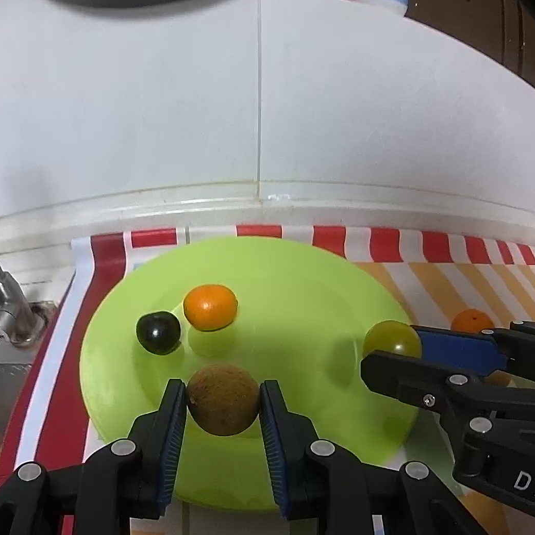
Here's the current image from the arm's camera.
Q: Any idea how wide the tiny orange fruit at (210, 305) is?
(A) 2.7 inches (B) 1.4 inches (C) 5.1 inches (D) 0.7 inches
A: (B)
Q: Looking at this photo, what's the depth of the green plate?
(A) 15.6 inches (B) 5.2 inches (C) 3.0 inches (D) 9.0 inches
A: (D)
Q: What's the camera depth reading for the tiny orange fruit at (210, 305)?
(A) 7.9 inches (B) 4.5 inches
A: (A)
